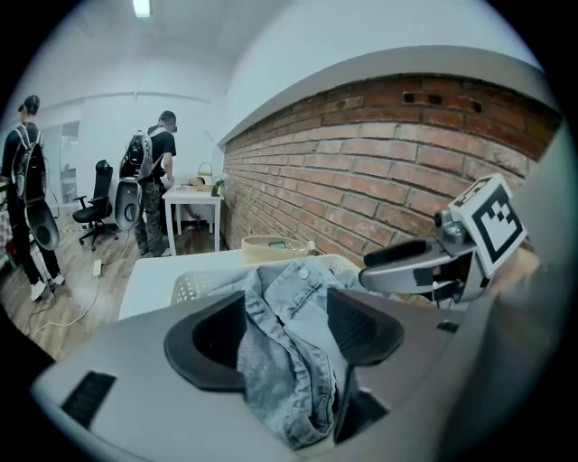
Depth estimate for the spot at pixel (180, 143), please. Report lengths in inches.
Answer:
Somewhere near 60.7 inches.
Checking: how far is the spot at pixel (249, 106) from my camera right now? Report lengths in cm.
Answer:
Roughly 71.4 centimeters from the viewpoint.
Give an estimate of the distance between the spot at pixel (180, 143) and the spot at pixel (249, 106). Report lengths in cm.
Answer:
Around 166.6 centimeters.
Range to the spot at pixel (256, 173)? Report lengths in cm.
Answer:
Roughly 96.8 centimeters from the viewpoint.
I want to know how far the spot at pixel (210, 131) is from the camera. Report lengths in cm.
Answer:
I'd estimate 172.2 centimeters.
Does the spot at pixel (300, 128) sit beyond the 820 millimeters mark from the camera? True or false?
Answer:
false
